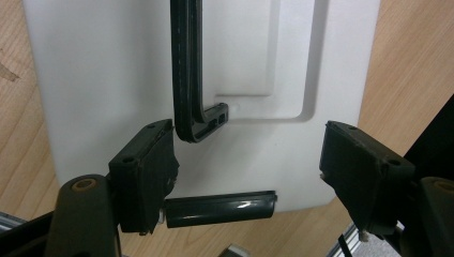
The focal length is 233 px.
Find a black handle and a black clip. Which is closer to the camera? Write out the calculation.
Black handle: at (189, 75), depth ~ 8.3 cm
Black clip: at (219, 209), depth ~ 14.6 cm
Compare the depths: 8.3 < 14.6
Closer: black handle
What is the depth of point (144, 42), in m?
0.12
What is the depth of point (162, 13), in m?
0.12
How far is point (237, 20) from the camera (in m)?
0.13
